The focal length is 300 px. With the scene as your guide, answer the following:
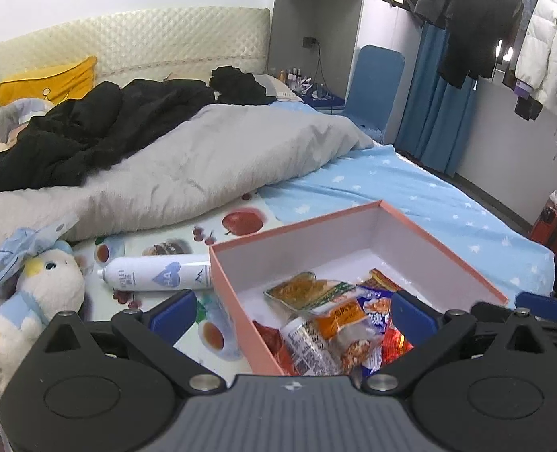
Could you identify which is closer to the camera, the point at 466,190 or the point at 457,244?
the point at 457,244

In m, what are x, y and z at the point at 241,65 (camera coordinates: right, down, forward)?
(-0.262, -1.072, 1.801)

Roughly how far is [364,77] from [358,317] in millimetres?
1793

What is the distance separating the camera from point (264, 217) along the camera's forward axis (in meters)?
0.664

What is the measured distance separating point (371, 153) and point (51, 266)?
38.45 inches

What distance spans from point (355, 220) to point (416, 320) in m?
0.443

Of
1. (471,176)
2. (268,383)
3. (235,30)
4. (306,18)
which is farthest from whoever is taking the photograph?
(471,176)

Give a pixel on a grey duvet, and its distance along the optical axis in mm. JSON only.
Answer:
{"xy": [199, 172], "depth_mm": 658}

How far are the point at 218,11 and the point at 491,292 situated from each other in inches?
78.48

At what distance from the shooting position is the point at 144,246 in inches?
22.01

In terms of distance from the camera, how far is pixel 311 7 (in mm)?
1758

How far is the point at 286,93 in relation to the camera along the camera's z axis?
5.164 ft

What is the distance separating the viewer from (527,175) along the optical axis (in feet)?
5.326

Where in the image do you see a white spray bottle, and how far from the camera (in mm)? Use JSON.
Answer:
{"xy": [155, 276], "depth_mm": 448}

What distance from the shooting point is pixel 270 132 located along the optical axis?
793mm

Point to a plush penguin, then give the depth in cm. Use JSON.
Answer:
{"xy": [42, 292], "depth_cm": 33.0}

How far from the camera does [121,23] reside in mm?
1278

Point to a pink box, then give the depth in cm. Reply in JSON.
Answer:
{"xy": [436, 242], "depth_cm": 45.3}

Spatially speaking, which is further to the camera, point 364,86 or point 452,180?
point 452,180

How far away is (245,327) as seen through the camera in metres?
0.337

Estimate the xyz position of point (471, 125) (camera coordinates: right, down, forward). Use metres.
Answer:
(1.513, -0.791, 1.919)
